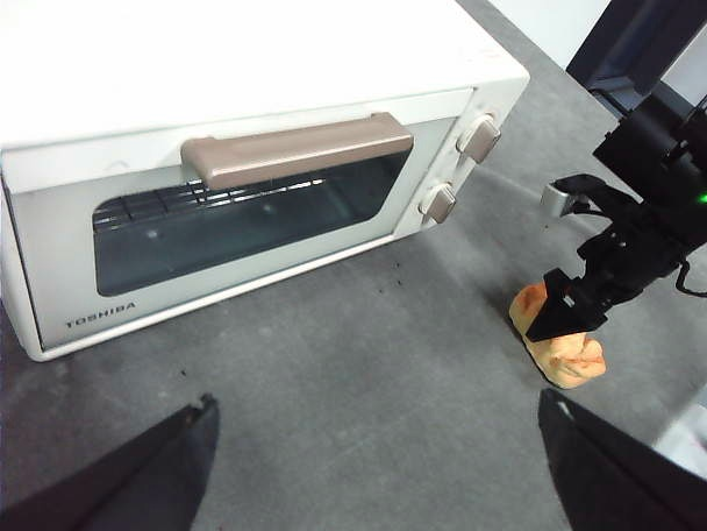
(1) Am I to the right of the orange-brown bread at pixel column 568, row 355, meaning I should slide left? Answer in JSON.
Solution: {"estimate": false}
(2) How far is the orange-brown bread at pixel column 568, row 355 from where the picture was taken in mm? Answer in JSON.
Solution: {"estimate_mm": 479}
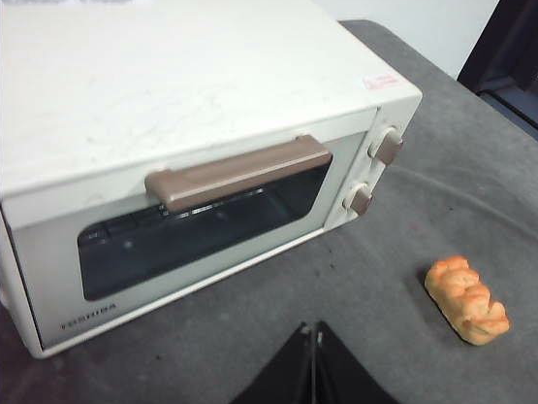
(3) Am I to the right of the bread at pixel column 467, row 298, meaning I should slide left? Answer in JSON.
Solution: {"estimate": false}
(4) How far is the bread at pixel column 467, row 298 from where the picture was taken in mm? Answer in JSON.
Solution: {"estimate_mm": 490}
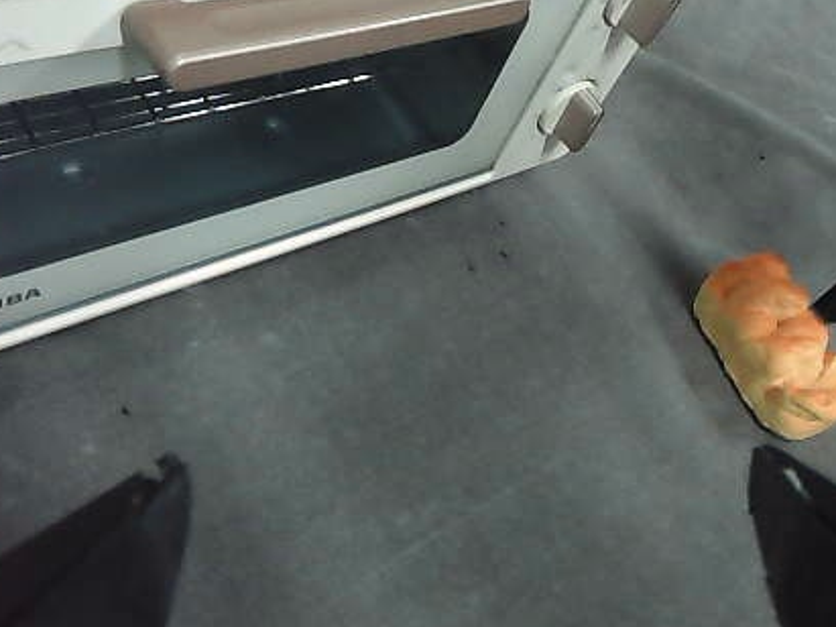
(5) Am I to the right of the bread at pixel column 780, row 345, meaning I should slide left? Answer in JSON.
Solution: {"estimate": false}
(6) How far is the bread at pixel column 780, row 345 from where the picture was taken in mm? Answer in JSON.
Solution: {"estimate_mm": 489}
